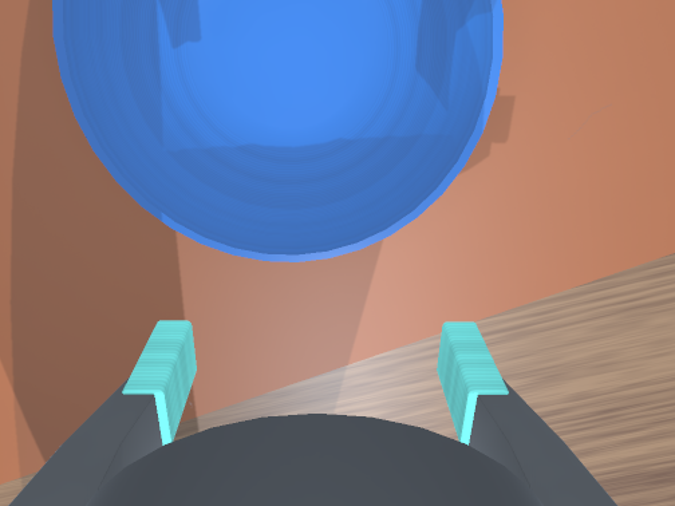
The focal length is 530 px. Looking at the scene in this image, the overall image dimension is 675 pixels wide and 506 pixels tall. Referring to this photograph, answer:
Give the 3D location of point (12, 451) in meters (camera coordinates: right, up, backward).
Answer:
(-0.178, -0.109, -0.288)

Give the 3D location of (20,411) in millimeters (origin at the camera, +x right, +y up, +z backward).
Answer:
(-166, -83, -274)

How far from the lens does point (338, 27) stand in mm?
188

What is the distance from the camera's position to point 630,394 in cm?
27.5

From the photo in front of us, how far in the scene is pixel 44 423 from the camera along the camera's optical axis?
0.278 m

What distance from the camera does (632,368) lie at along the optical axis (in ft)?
0.877

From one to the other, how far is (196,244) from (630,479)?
0.908 feet

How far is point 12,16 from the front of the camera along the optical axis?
0.188m

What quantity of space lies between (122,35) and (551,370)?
24.0 cm

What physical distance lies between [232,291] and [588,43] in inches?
6.90

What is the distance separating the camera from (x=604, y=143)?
213 mm

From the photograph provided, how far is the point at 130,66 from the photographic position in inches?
7.10

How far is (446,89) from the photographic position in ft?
0.597

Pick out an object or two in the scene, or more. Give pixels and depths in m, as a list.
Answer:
- bowl (280, 79): 0.196 m
